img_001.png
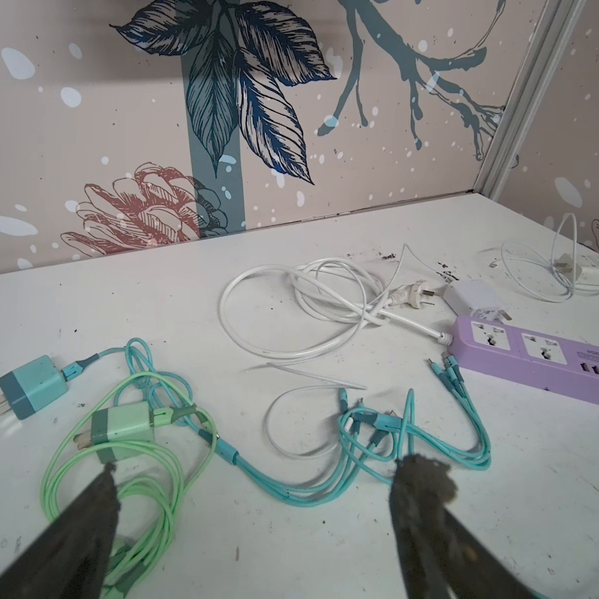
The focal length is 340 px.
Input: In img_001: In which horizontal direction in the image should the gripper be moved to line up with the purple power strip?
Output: Right.
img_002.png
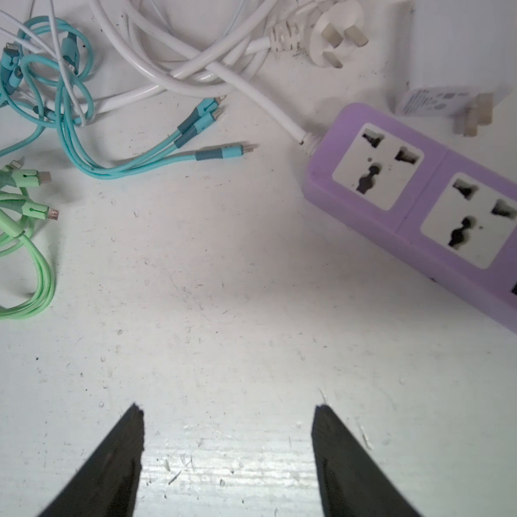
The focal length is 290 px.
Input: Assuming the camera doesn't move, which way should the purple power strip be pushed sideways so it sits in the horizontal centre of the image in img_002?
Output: Left.
